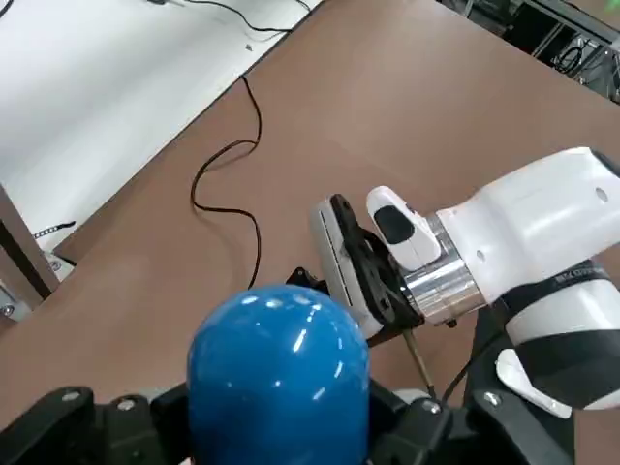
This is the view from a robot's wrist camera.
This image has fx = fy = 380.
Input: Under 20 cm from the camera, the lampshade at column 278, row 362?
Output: yes
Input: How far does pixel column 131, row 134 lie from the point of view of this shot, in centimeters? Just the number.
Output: 54.9
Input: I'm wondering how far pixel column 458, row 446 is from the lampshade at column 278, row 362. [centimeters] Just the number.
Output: 5.0
